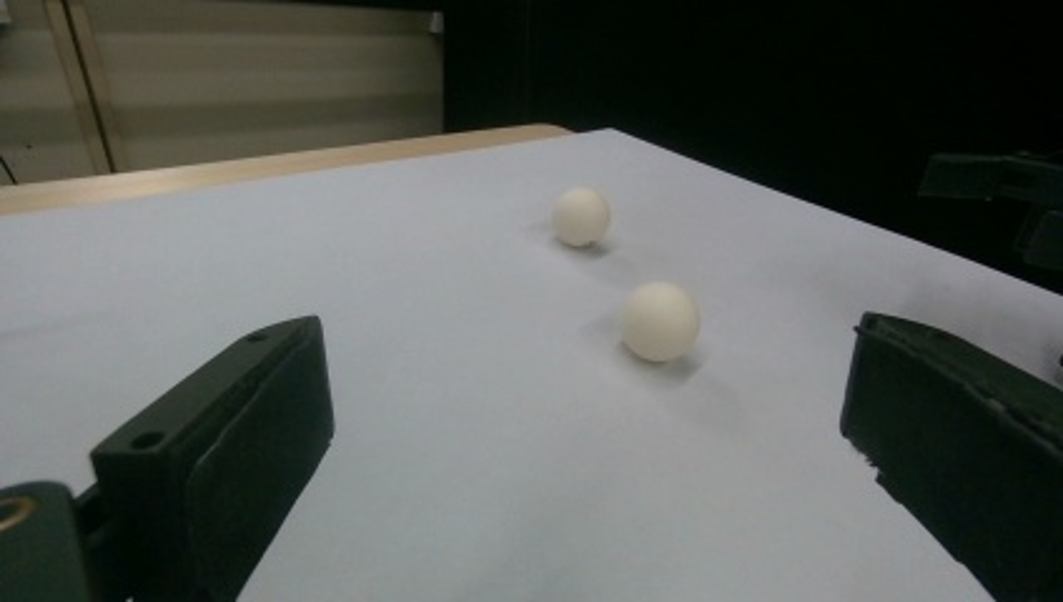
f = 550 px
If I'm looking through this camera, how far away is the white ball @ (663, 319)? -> about 25.7 centimetres
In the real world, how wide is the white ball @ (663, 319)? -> about 3.6 centimetres
